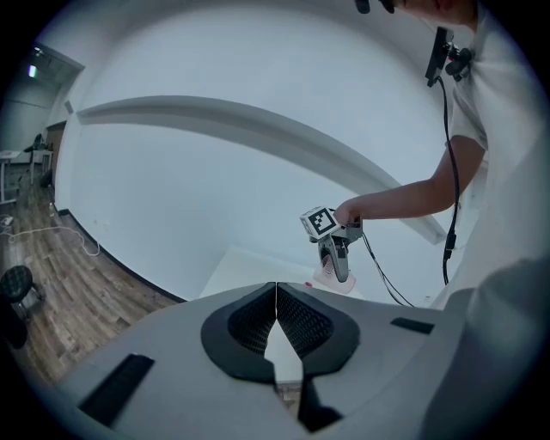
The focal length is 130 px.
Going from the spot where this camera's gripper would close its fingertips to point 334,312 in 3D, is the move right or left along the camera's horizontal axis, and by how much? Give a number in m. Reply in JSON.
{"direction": "right", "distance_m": 0.021}

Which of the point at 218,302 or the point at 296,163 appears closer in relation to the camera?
the point at 218,302

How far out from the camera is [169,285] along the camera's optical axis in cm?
80.7

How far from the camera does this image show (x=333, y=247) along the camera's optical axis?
0.981ft

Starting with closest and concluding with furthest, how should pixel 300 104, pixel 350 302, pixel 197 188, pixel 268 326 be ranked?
pixel 350 302
pixel 268 326
pixel 300 104
pixel 197 188

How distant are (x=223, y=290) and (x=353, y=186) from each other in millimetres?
891

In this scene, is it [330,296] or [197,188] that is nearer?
[330,296]

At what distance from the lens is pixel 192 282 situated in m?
0.811

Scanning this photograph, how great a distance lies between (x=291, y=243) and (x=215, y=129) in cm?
84.8

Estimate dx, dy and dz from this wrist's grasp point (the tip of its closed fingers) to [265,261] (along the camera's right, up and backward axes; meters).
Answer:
(-0.077, -0.179, -0.576)

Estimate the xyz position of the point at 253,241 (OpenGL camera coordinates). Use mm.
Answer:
(-156, -139, -776)

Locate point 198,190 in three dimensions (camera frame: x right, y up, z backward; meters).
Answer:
(-0.479, 0.175, -0.698)

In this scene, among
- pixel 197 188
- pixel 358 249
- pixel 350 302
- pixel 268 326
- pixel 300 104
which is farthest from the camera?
pixel 358 249

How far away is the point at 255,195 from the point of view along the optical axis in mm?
728

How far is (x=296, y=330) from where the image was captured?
7.3 centimetres

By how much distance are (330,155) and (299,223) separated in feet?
1.510

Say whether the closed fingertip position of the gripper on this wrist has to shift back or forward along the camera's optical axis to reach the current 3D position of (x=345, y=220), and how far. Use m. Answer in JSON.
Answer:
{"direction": "forward", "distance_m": 0.205}

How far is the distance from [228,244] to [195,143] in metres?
0.666

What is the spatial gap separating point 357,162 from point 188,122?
1.089 metres

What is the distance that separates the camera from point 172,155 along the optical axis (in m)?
0.642

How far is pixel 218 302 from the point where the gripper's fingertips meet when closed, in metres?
0.062

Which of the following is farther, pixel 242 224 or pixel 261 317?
pixel 242 224

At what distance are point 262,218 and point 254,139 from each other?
46.6 centimetres

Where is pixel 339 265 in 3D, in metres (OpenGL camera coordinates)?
(0.147, -0.113, -0.284)

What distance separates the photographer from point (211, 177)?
691 millimetres

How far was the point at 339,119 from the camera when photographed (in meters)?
0.535

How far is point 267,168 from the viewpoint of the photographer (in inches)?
27.81
